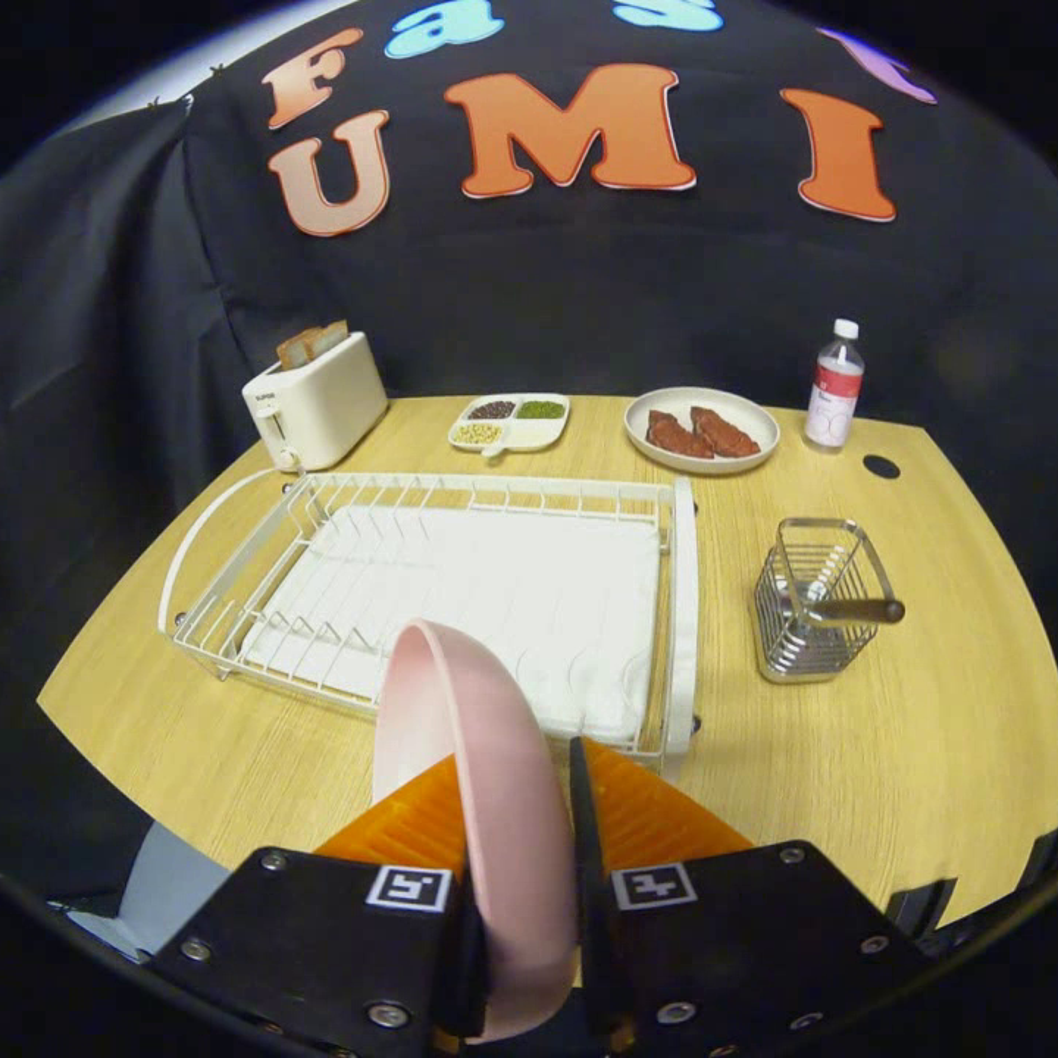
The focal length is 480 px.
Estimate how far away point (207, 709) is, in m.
0.334
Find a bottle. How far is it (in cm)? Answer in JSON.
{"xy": [835, 385], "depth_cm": 45.2}
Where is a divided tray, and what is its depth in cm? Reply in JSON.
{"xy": [510, 422], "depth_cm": 63.6}
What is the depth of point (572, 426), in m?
0.632
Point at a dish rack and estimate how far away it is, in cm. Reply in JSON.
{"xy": [443, 588], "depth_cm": 42.1}
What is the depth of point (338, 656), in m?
0.373
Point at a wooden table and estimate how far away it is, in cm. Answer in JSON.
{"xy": [898, 735], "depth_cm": 24.8}
